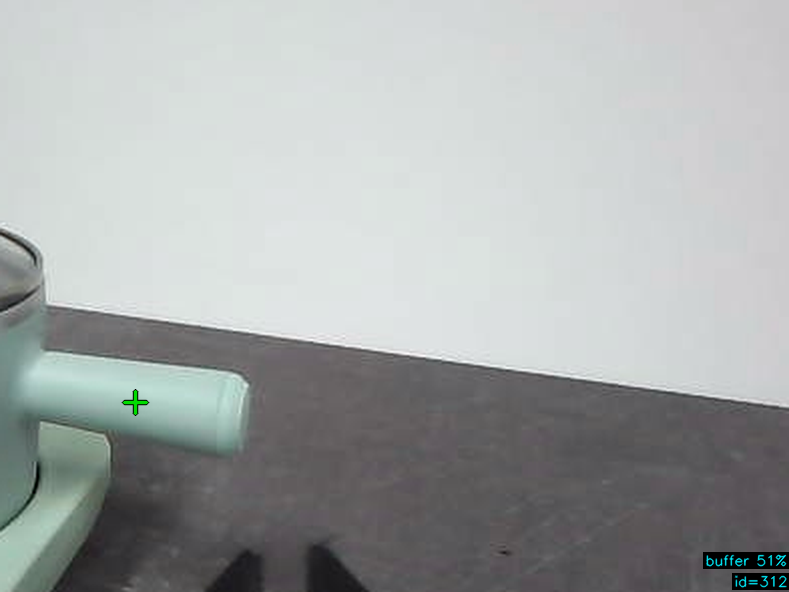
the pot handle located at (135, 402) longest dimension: 3.3 in
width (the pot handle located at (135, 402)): 1.1 in
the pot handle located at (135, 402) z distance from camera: 12.8 in
